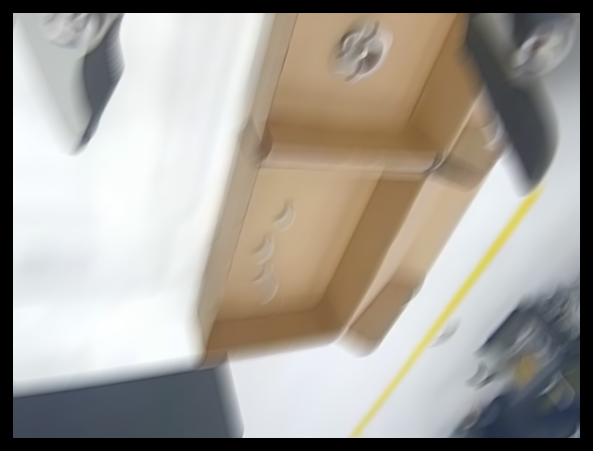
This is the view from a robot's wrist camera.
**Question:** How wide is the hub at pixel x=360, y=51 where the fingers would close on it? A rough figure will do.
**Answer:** About 5 centimeters

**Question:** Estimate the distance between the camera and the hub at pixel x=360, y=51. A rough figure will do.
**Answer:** About 41 centimeters

